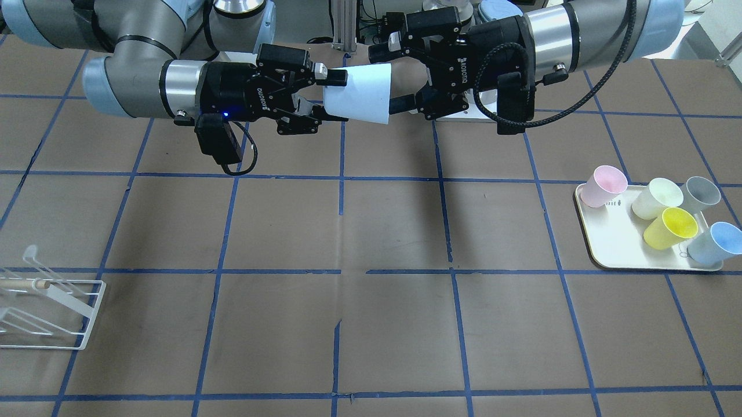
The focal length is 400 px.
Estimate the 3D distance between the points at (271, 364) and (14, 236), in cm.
62.6
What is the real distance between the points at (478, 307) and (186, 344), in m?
0.577
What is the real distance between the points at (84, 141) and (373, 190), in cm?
71.8
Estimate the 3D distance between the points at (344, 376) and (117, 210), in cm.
62.2
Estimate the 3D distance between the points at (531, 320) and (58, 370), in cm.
89.9
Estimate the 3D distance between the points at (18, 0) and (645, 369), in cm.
116.6
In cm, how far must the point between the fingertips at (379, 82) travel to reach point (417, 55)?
6.7
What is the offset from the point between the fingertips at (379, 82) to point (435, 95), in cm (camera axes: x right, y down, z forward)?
6.9, 1.6, 0.0
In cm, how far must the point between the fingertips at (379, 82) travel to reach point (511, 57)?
15.6
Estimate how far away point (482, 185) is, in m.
0.977
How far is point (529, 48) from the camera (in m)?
0.438
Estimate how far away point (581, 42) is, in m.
0.424
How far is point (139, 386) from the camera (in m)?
0.724
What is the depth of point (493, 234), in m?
0.911
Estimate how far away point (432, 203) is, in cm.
94.6
